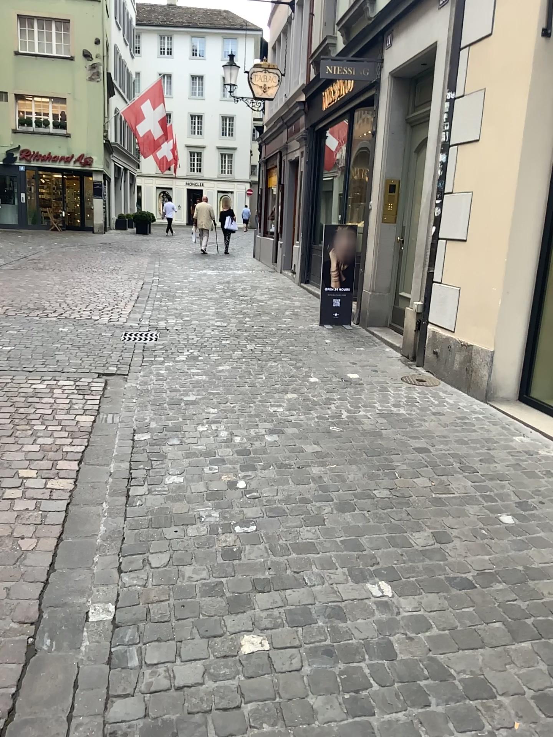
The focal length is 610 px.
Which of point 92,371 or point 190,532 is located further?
point 92,371

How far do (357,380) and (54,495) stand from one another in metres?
2.71

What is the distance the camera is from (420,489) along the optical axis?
3166 mm

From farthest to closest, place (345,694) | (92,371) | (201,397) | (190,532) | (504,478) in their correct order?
(92,371) > (201,397) > (504,478) > (190,532) > (345,694)

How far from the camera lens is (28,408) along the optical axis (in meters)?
4.00

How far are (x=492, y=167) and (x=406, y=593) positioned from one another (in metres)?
3.41

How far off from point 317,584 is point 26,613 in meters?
1.03

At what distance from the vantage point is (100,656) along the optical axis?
6.27 feet

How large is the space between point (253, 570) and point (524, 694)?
1.02 metres

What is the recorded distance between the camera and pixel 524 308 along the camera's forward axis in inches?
176

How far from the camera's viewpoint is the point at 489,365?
4.59m

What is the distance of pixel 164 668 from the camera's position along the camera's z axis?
1871 millimetres

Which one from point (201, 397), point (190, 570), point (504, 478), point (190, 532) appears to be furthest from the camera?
point (201, 397)

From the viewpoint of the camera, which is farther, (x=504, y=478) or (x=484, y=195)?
(x=484, y=195)

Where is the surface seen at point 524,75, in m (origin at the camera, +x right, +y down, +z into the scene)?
(1.68, -1.93, 4.14)

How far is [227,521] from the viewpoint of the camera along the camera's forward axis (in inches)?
110

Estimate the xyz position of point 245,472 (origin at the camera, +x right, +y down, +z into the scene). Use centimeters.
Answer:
(-16, 60, 330)

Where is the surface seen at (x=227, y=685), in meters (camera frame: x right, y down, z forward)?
(-0.14, 0.96, 1.81)

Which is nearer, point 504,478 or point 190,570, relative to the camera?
point 190,570

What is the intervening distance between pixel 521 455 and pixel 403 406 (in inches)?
38.7

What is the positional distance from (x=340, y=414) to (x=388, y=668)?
2.39 meters

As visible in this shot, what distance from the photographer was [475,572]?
2.43 meters

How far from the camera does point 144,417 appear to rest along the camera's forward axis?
4012 millimetres
